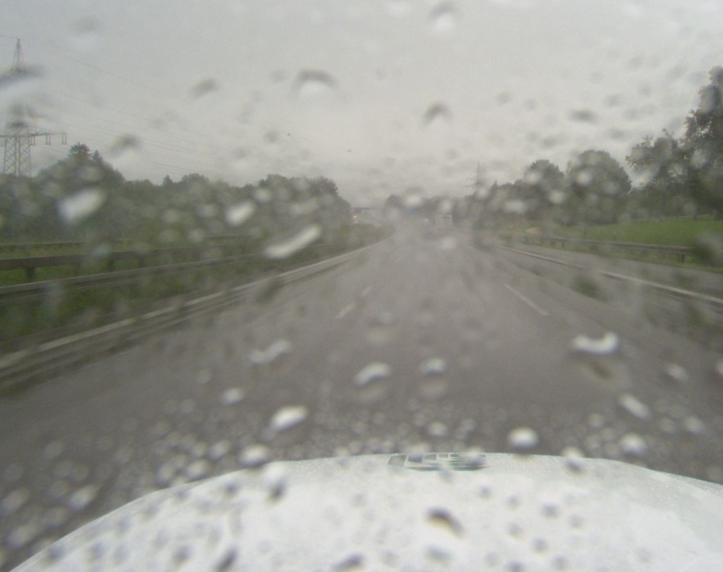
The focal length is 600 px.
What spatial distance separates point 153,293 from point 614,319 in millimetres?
9901

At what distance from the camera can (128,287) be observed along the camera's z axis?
14.1 meters

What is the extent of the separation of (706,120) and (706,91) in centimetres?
290

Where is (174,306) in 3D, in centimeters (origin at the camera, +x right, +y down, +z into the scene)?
(-380, 34, 1313)

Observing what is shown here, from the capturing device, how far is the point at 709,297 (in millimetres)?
12201

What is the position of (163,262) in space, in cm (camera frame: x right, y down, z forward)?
(-501, -70, 1612)

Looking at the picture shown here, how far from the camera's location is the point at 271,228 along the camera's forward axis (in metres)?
32.4

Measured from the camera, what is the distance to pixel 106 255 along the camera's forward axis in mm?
13280

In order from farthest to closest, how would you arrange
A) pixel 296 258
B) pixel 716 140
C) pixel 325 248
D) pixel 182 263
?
pixel 716 140, pixel 325 248, pixel 296 258, pixel 182 263

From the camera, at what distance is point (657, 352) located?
714cm

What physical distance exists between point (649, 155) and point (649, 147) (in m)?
1.26

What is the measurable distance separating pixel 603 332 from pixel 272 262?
17188 millimetres

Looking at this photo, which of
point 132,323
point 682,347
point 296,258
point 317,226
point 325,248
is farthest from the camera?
point 317,226

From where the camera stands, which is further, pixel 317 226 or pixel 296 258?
pixel 317 226

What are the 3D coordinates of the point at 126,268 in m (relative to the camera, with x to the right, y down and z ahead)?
(-5.37, -0.49, 14.67)

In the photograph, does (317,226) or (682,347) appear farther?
(317,226)

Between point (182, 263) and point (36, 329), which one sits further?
point (182, 263)

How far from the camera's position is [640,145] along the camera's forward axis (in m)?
56.5

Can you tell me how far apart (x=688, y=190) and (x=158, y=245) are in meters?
57.9

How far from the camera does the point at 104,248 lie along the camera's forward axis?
15494 millimetres

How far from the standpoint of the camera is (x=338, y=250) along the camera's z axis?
131ft

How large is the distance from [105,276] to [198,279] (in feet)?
13.7

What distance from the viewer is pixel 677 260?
23.1 metres
